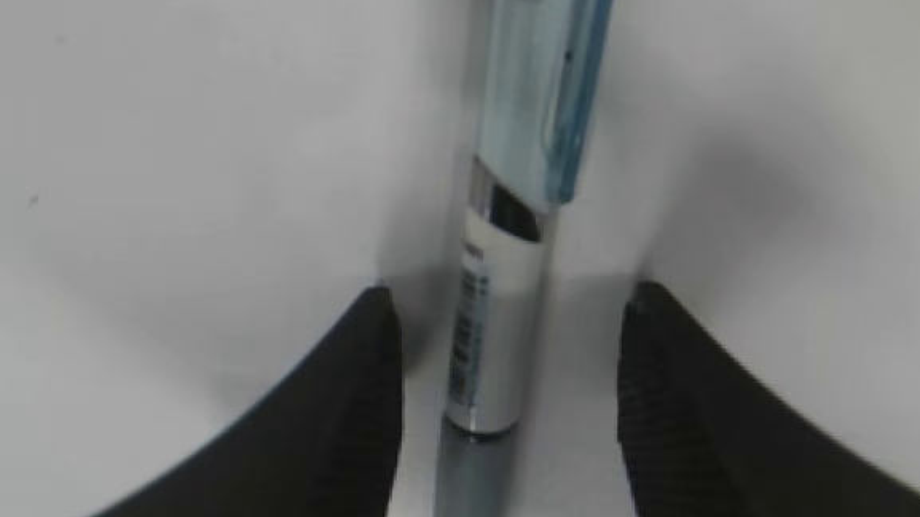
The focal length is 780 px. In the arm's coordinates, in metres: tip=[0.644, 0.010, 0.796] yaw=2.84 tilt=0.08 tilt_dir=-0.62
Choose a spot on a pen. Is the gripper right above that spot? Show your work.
Pen: at (526, 224)
Where the gripper would land: (506, 308)
Error right in the picture ≈ 0.003 m
Error up in the picture ≈ 0.018 m
Picture right, in the arm's axes = (cos(yaw), sin(yaw)) = (cos(2.84), sin(2.84)) = (-0.955, 0.297)
Picture up, in the arm's axes = (-sin(yaw), cos(yaw)) = (-0.297, -0.955)
Move = error right * picture right + error up * picture up = 0.003 * (-0.955, 0.297) + 0.018 * (-0.297, -0.955) = (-0.008, -0.016) m
Goal = tip + move = (0.644, 0.010) + (-0.008, -0.016) = (0.636, -0.006) m
Distance to move = sqrt((-0.008)^2 + (-0.016)^2) = 0.018 m
Lined up (within 0.02 m)? 0.018 < 0.02, so yes
